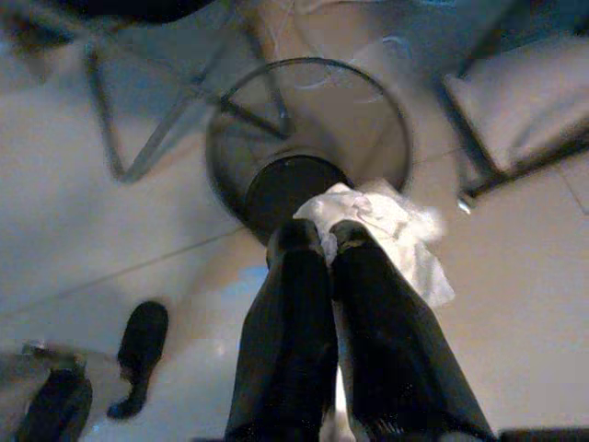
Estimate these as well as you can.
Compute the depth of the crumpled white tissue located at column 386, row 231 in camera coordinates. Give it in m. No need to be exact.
The depth is 0.12 metres.
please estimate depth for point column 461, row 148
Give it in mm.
Around 735 millimetres.
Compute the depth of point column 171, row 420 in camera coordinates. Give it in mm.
Estimated at 595 millimetres.
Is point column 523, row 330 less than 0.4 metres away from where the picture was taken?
no
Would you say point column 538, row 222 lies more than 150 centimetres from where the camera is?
no
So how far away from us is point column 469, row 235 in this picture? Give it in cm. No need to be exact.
Estimated at 69 centimetres.
